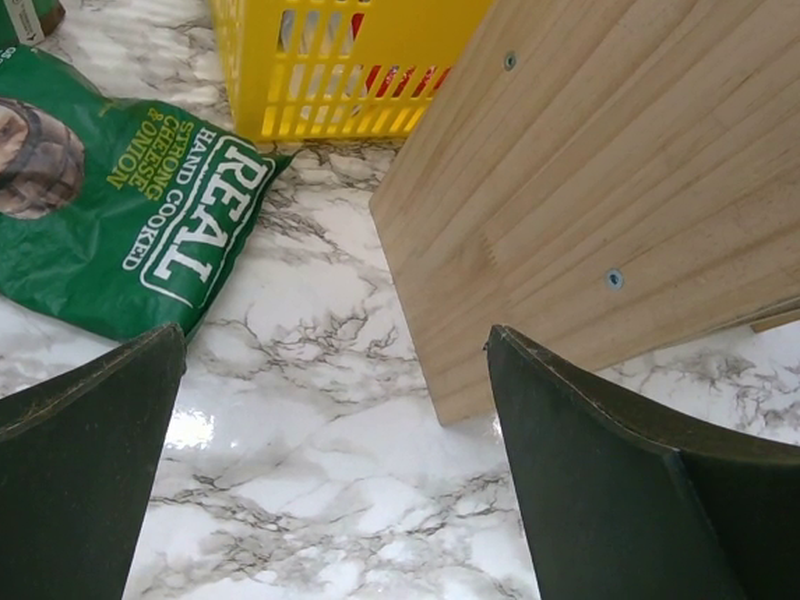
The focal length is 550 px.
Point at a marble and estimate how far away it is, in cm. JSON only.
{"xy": [314, 482], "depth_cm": 37.3}
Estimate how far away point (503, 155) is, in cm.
30.6
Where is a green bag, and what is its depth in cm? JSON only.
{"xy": [106, 212], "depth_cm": 37.5}
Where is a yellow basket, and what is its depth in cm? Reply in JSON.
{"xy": [320, 63], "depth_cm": 37.8}
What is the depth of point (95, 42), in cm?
46.1
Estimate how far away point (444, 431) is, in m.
0.416
